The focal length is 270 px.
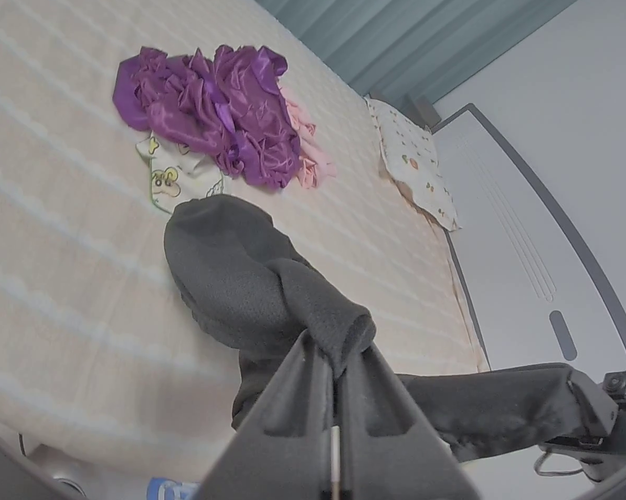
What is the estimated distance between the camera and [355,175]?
726 millimetres

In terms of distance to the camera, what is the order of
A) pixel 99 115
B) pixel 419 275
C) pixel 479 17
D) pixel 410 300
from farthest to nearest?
pixel 479 17, pixel 419 275, pixel 410 300, pixel 99 115

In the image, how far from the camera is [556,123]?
31.66 inches

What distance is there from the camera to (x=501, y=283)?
2.663ft

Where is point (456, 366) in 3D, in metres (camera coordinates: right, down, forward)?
(0.366, 0.322, 0.655)

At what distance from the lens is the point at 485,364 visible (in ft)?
2.440

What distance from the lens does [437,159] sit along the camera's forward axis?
49.12 inches

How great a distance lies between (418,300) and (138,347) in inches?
24.10

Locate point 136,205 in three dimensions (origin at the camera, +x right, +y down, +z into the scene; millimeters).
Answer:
(-206, -44, 284)

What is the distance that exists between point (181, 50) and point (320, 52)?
4.027 feet

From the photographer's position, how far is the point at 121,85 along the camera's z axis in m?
0.293

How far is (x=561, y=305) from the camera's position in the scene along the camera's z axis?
627 millimetres

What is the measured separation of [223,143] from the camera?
1.067 ft

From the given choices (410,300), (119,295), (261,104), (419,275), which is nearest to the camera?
(119,295)

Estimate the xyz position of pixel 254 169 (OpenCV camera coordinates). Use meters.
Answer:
(-0.091, -0.120, 0.399)

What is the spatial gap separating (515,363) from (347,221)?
2.207 feet

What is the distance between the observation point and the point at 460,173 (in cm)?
111.3

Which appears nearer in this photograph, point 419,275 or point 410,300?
point 410,300

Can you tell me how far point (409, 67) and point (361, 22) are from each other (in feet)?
1.369

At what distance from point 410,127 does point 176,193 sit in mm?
1236

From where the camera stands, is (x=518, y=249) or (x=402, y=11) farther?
(x=402, y=11)

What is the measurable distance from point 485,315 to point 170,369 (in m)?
0.914
